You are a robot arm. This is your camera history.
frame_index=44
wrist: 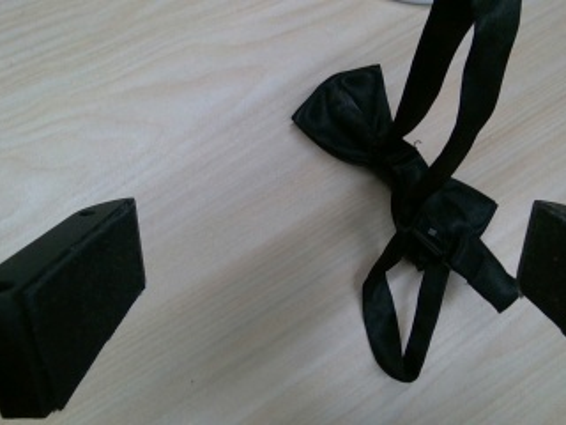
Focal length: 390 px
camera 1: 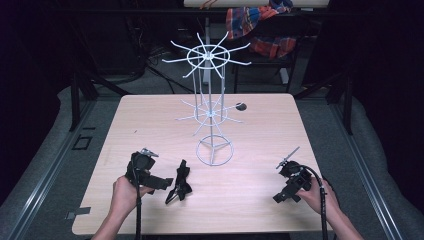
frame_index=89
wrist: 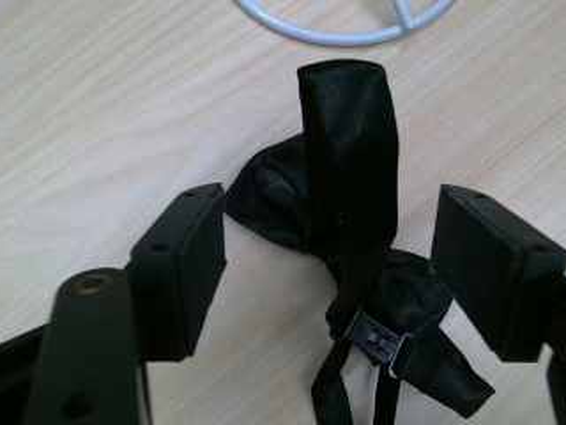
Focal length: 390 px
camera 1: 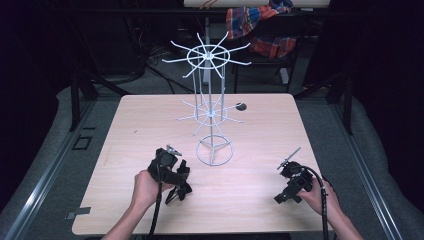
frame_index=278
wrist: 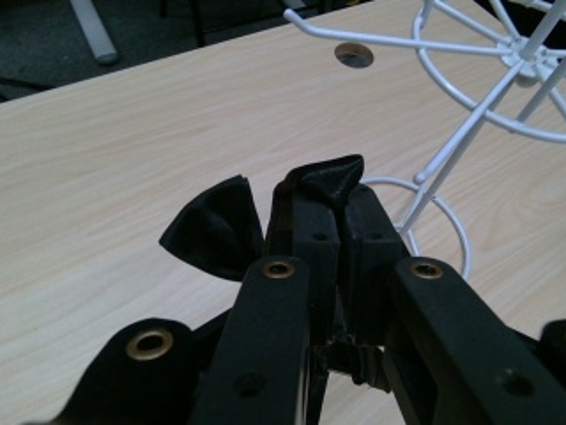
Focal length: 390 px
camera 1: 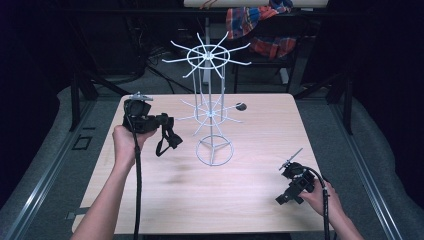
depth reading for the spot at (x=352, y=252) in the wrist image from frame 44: 17.4 centimeters
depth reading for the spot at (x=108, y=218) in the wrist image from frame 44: 8.4 centimeters
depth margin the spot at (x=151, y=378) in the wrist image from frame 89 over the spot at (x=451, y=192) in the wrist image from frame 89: 5.8 centimeters
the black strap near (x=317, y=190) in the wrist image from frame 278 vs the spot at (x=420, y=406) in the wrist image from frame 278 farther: The black strap near (x=317, y=190) in the wrist image from frame 278
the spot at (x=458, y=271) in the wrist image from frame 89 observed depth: 9.5 centimeters
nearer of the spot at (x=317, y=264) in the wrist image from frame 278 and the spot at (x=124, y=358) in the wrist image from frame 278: The spot at (x=124, y=358) in the wrist image from frame 278
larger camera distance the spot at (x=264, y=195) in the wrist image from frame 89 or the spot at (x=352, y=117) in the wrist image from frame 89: The spot at (x=264, y=195) in the wrist image from frame 89
